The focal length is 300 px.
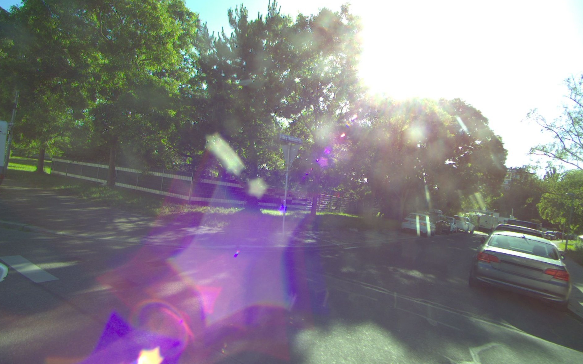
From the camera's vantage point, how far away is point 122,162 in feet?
64.8

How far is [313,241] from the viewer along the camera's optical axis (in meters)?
10.4

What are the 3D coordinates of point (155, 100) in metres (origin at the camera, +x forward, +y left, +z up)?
(13.30, 5.88, 3.40)

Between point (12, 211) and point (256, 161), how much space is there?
809cm

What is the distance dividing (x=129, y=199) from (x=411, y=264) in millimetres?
11288

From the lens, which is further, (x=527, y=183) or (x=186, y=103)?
(x=527, y=183)

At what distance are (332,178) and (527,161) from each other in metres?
23.4

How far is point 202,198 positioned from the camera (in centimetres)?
1679

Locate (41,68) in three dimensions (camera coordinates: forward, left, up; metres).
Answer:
(13.79, 11.19, 4.87)

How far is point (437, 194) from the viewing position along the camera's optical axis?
33102 mm

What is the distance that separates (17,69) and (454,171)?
30.8 m

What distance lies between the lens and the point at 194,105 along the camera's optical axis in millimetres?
12426

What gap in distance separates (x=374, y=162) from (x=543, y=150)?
23.4 m

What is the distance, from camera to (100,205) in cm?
1087

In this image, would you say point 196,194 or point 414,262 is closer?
point 414,262

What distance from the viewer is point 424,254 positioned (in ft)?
38.0

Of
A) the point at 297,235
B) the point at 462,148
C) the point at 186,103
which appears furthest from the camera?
the point at 462,148

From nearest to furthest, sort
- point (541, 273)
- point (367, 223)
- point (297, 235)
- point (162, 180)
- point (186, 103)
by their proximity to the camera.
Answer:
point (541, 273)
point (297, 235)
point (186, 103)
point (162, 180)
point (367, 223)

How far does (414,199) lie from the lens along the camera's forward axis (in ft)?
113

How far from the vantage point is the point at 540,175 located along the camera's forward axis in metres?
30.9

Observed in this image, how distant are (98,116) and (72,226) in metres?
7.60

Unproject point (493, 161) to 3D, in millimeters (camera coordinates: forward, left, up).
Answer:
(35119, -23366, 2288)

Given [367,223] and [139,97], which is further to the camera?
[367,223]
